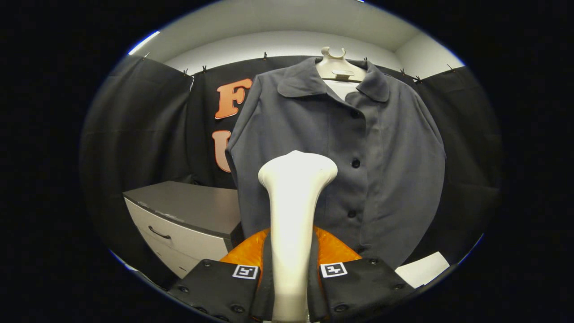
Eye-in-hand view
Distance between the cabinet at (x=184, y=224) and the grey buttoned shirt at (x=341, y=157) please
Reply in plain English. Roughly 36.9 centimetres.
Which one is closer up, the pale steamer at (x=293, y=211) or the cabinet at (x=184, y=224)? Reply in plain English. It's the pale steamer.
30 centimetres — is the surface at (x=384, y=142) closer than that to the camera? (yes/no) yes
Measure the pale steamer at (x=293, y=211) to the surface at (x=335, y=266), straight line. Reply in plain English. ~6.6 centimetres
